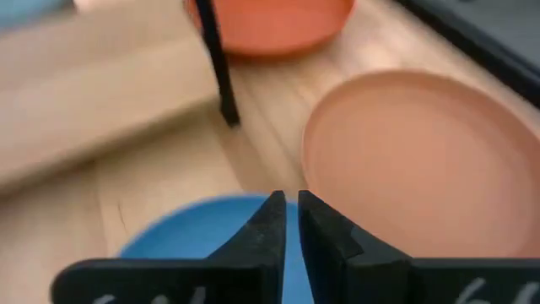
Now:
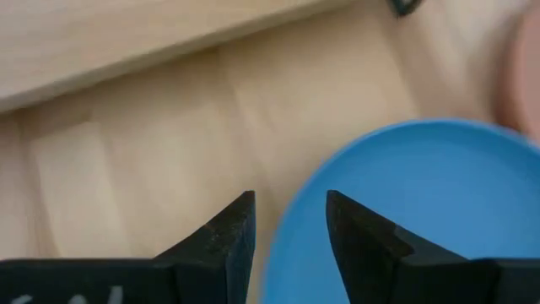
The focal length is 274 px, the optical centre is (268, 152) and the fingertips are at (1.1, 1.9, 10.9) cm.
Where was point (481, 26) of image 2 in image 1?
[293, 126]
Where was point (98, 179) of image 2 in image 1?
out of view
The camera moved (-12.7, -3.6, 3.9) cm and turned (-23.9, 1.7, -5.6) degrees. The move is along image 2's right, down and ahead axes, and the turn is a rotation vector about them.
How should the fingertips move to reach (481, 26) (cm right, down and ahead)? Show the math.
Same point in image 1: (293, 126)
Lens distortion: small
Corrected for the turn = (293, 126) rotated by (23.9, -1.7, 5.6) degrees = (297, 1)
Parallax in x = 297 − 481 = -184 px
Pixels from centre = 297 − 268 = 29 px
Depth = (focal length × move right − pixels from centre × move ahead) / parallax = (274 × (-12.7) − 29 × 3.9) / (-184) = (-3479.8 − 113.1) / (-184) = -3592.9 / (-184) = 19.5 cm
Right of the camera ≈ 15.4 cm
Down from the camera ≈ -9.1 cm
From the fingertips = (right, down, depth) − fingertips = (15.4, -9.1, 19.5) − (1.1, 1.9, 10.9) = (14.3, -11.0, 8.6) cm
Between the fingers? no
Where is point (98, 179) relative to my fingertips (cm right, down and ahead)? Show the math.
Same point in image 1: out of view, so can't triangulate
Estimated depth ≈ 17.1 cm
Right of the camera = (x − centre x) × depth / focal length = (98 − 268) × 17.1 / 274 = -10.6 cm
Down from the camera = (y − centre y) × depth / focal length = (179 − 152) × 17.1 / 274 = 1.7 cm
From the fingertips = (right, down, depth) − fingertips = (-10.6, 1.7, 17.1) − (1.1, 1.9, 10.9) = (-11.7, -0.2, 6.2) cm
Between the fingers? no
